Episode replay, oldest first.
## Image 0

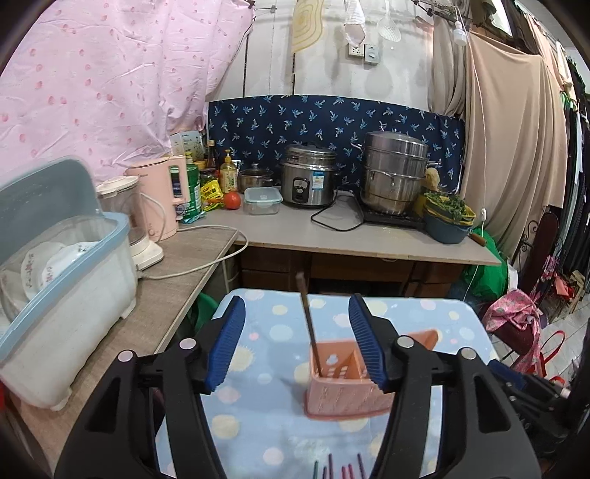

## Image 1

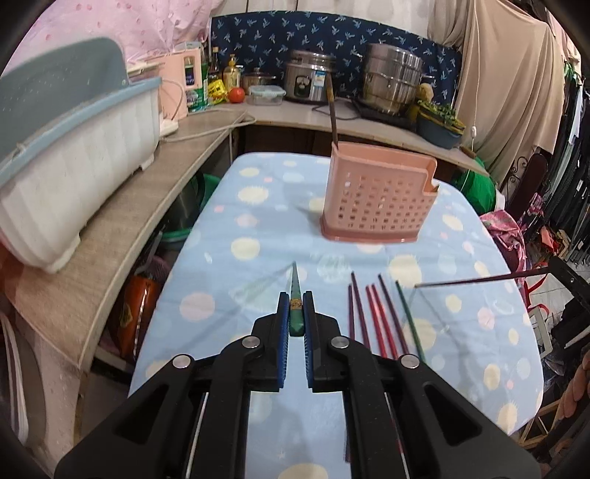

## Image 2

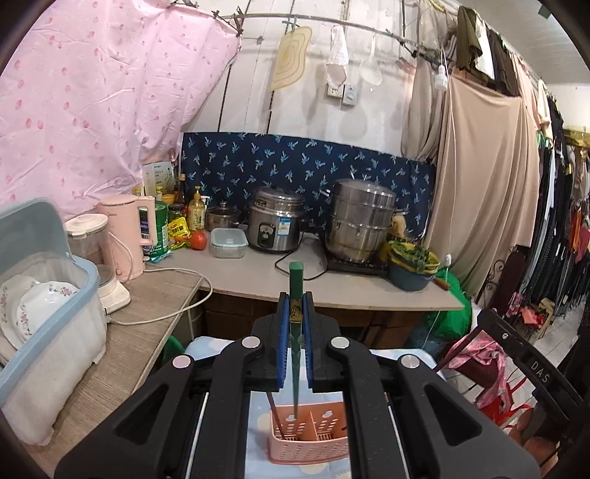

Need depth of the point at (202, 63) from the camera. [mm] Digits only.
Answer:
821
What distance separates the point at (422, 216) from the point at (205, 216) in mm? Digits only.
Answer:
1159
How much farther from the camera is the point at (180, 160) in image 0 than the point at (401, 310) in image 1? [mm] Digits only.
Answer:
302
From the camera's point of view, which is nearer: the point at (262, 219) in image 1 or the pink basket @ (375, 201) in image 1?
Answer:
pink basket @ (375, 201) in image 1
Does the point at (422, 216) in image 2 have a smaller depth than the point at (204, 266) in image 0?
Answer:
No
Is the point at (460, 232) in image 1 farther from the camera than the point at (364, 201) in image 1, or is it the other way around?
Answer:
point at (460, 232) in image 1
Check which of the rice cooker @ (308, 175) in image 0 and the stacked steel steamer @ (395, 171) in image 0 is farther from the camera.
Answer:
rice cooker
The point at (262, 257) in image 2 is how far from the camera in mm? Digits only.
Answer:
952
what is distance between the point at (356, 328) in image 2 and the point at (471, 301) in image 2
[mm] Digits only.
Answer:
799
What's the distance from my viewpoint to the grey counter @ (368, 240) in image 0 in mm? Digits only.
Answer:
761
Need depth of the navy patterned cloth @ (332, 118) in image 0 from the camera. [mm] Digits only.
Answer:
1025
